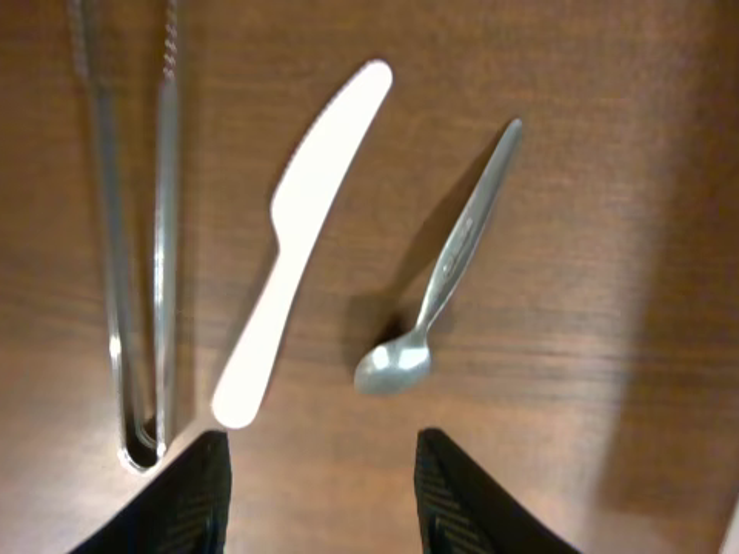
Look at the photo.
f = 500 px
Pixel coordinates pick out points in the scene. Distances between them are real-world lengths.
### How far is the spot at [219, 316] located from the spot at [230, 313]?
6 mm

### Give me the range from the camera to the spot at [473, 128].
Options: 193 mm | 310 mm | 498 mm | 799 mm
193 mm

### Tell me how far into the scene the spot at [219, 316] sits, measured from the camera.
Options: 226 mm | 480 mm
226 mm

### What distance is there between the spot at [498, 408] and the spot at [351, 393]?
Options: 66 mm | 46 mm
66 mm

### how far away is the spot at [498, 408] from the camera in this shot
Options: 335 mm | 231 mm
231 mm

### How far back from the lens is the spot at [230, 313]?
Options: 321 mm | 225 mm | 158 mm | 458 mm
225 mm

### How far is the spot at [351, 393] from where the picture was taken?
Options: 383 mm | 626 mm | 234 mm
234 mm

